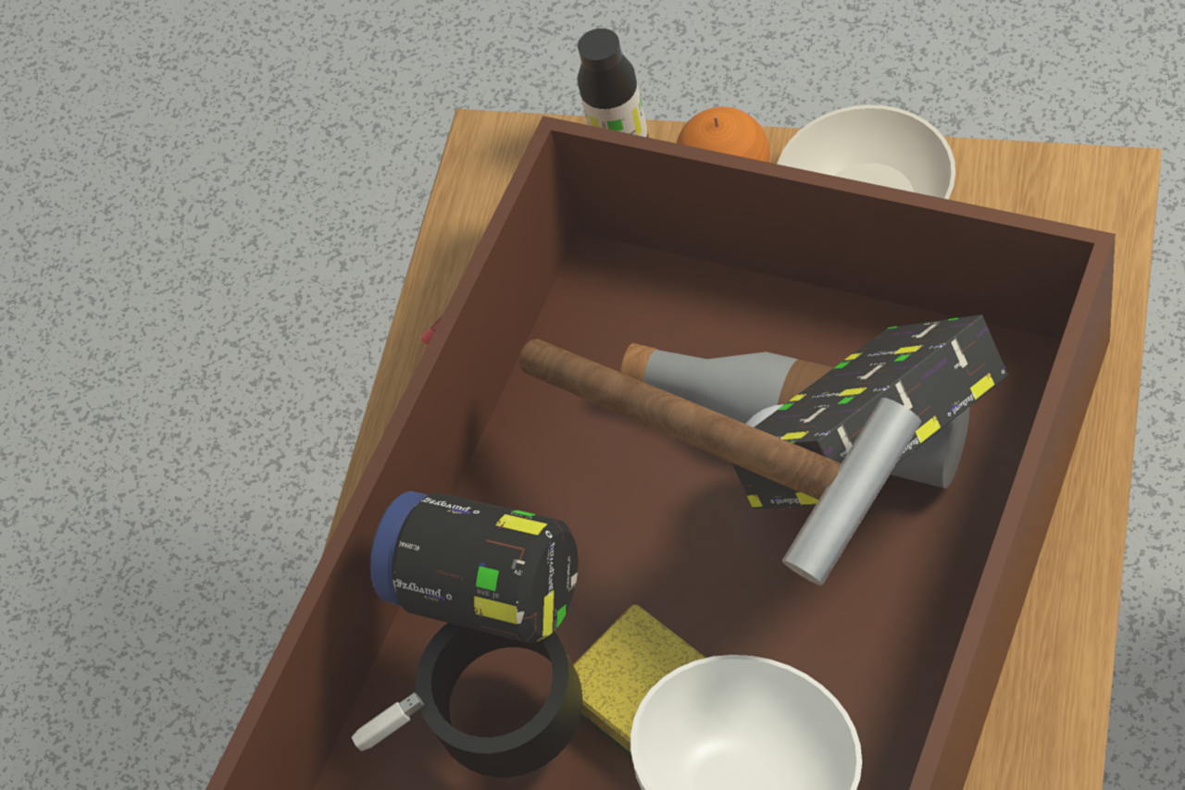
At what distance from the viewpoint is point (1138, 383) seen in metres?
1.54

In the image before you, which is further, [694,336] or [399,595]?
[694,336]

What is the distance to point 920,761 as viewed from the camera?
50.53 inches

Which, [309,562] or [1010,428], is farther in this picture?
[309,562]

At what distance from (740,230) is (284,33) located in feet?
4.35

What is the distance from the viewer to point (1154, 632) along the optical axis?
2.18 m

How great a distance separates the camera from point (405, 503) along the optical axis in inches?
54.97

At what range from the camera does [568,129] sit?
157.8 cm

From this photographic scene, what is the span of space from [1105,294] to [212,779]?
64.1 cm

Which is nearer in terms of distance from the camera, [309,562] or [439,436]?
[439,436]

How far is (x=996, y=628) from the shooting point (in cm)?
137.2

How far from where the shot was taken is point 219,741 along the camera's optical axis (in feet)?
7.45

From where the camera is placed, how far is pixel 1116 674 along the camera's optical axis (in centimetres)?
215.9

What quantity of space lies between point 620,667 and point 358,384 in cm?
109.0

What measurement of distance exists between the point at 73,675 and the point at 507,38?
3.007ft

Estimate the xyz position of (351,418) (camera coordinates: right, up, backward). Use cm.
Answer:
(-25.9, -2.5, -246.0)

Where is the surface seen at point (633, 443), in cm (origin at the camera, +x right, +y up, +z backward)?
(2.8, -3.3, -156.9)

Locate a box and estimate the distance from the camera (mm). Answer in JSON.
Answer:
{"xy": [890, 370], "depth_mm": 1394}
